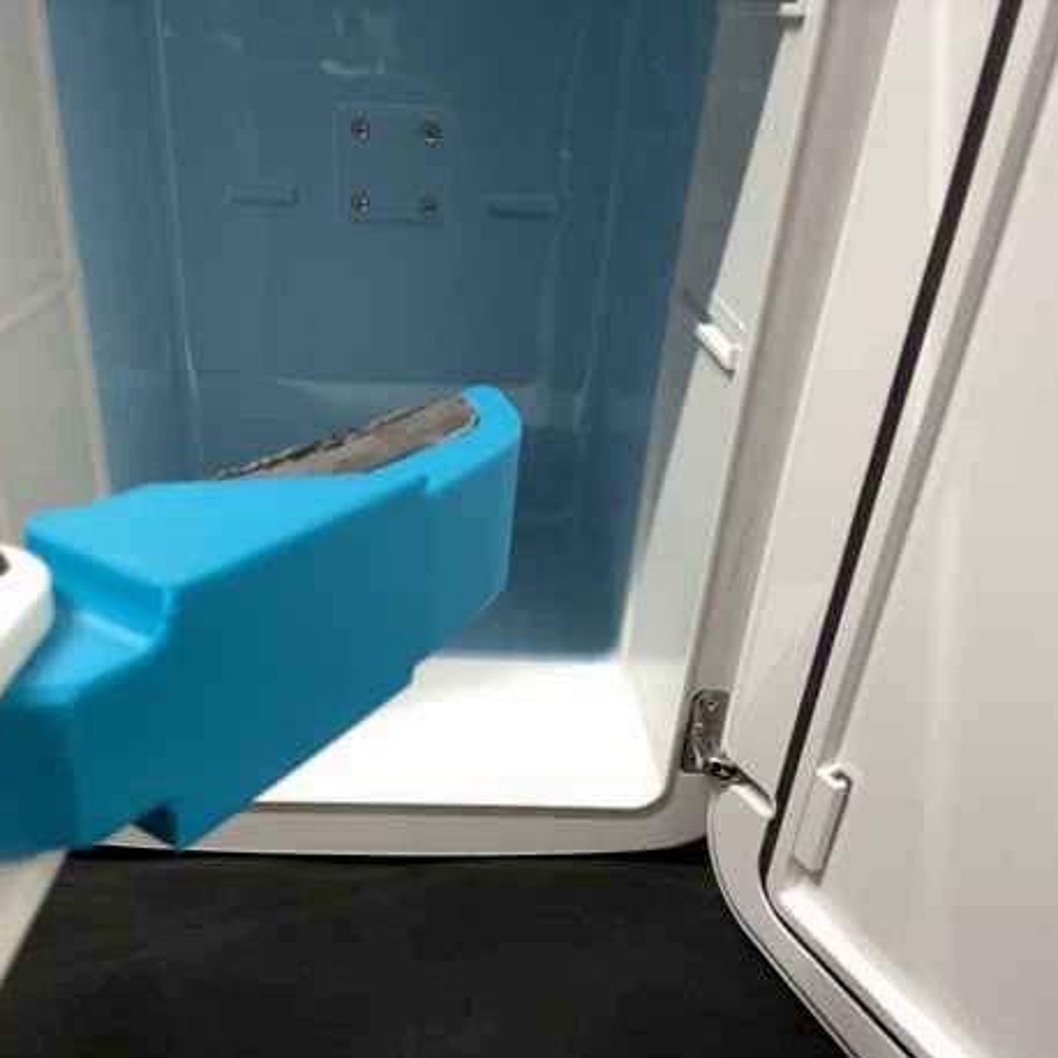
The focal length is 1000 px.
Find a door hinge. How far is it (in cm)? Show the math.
Pixel: (705, 756)
Edges: (710, 691), (710, 775)
Size in the image = 775 - 691 = 84 px
Real size ≈ 2.6 cm
Depth = focal length * real size / size in the image = 1000 * 2.6 / 84 = 31.0 cm
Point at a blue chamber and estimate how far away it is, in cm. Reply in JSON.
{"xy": [356, 209], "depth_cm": 44.2}
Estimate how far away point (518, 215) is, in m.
0.445
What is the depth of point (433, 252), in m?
0.452
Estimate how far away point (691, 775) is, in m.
0.342
